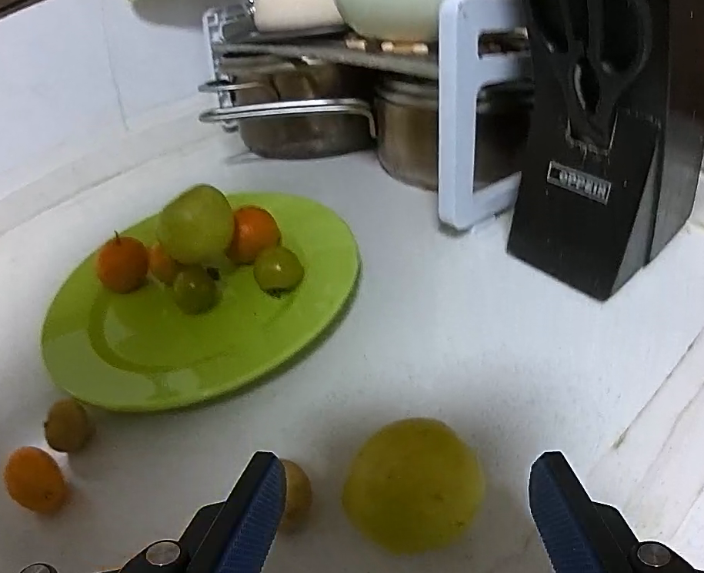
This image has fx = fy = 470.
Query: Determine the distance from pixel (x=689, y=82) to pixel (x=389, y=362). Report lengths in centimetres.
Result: ~23.9 centimetres
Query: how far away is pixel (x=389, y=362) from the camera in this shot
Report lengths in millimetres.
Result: 247 millimetres.
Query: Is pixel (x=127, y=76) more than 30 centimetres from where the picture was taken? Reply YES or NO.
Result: YES
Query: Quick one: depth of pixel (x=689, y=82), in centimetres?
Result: It's 20.3 centimetres away.
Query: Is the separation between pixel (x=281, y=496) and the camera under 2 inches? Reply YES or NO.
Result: NO
